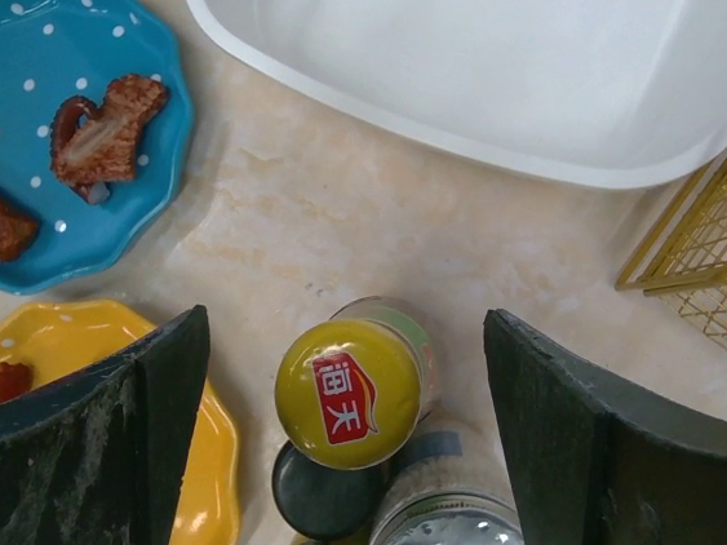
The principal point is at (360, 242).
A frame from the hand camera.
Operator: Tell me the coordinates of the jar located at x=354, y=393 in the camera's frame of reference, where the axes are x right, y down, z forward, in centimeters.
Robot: (-0.1, 3.3, 12.2)
